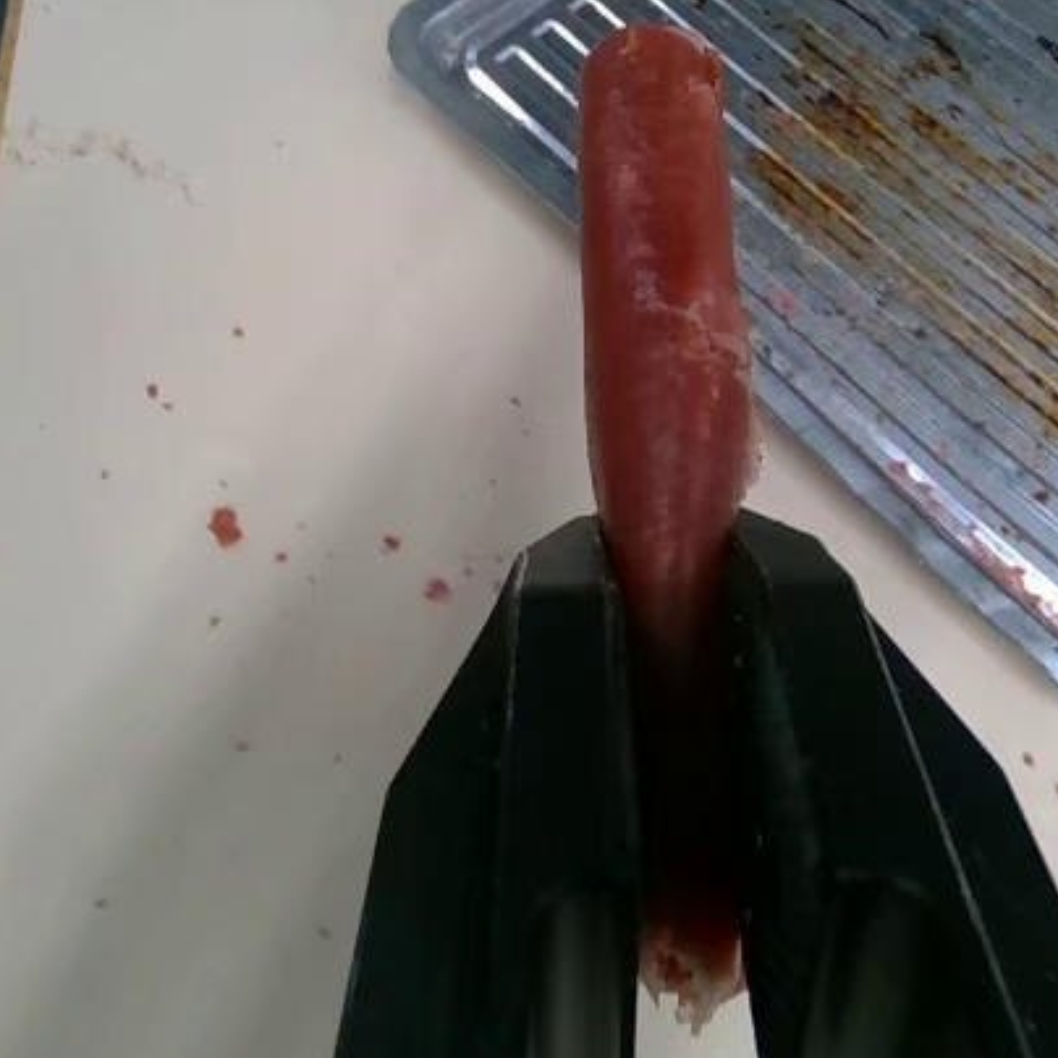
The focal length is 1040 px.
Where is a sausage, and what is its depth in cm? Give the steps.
Pixel: (663, 299)
Edges: (646, 24), (708, 1017)
Apparent size = √((708 - 646)² + (1017 - 24)²) = 995 px
Physical size ≈ 9.0 cm
Depth = focal length × physical size / apparent size = 1040 × 9.0 / 995 = 9.4 cm
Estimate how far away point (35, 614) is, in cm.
21.0
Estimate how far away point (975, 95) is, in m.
0.249
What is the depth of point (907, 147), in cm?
24.4
